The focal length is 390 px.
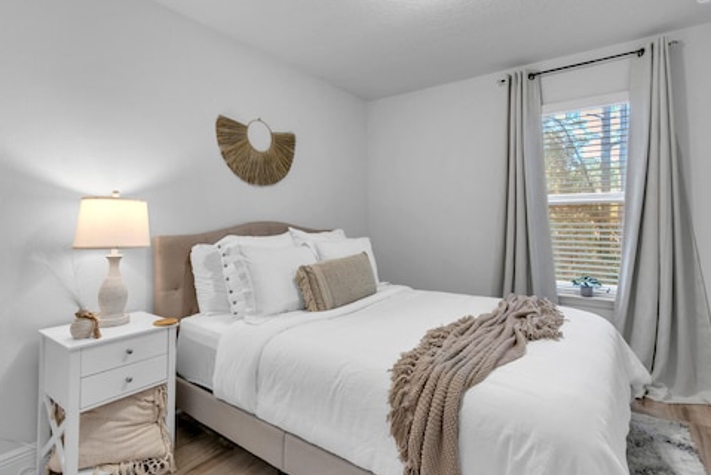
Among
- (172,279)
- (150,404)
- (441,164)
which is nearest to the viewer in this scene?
(150,404)

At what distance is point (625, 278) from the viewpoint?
277 centimetres

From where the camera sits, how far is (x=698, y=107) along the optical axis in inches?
102

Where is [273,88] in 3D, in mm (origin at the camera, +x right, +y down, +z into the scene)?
(-647, -1180, 3008)

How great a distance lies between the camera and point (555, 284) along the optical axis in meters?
3.12

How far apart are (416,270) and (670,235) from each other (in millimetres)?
1948

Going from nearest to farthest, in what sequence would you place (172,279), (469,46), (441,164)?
1. (172,279)
2. (469,46)
3. (441,164)

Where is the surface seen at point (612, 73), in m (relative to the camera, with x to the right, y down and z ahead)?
(1.88, -1.21, 2.85)

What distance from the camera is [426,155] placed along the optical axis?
3.72 meters

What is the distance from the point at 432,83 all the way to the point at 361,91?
0.69 metres

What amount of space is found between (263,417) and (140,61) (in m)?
2.03

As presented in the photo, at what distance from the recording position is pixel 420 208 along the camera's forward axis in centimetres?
379

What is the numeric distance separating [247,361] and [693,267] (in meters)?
2.84

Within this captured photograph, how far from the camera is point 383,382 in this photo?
141 centimetres

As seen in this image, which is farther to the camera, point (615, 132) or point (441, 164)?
point (441, 164)

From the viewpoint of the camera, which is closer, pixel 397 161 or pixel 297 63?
pixel 297 63

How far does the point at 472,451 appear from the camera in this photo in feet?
3.93

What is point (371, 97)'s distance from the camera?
3.97 m

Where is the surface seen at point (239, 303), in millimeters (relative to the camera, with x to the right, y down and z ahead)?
(-647, 361, 2196)

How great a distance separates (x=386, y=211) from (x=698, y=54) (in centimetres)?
260

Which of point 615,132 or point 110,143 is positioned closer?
point 110,143

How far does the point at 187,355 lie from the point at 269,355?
0.66 metres

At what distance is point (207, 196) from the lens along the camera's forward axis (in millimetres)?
2568
